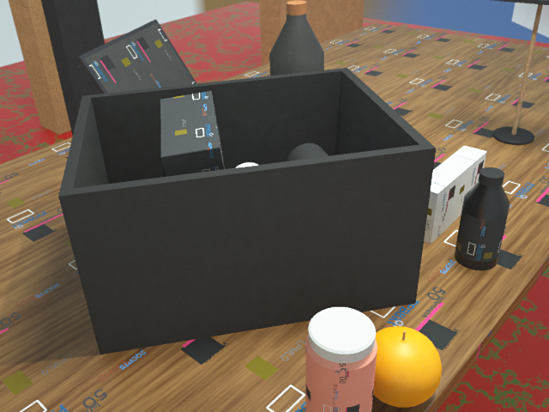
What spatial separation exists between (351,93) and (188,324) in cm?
40.7

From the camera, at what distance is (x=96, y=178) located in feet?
2.434

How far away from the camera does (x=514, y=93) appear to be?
4.468 feet

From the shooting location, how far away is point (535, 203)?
3.053 ft

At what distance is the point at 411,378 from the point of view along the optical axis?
1.807ft

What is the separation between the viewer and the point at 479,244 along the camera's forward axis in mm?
764

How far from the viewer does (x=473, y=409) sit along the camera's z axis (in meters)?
1.629

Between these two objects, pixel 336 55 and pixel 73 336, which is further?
pixel 336 55

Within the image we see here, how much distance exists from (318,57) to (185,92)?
0.216m

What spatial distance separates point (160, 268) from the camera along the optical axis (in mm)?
620

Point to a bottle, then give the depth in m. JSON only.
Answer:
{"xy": [483, 221], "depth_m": 0.746}

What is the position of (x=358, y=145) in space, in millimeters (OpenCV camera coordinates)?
(123, -88, 825)

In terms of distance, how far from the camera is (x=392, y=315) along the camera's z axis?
0.712 m

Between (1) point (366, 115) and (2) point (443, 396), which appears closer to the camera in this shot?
(2) point (443, 396)

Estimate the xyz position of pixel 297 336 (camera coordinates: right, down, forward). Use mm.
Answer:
(27, 158, 685)

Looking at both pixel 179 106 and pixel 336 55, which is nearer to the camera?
pixel 179 106

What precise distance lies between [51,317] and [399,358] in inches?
17.62

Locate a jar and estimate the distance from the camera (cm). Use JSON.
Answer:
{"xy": [340, 361], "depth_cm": 49.5}

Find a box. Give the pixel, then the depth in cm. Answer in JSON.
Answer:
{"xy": [190, 135], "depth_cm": 66.5}

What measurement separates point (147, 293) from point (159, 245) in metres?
0.068
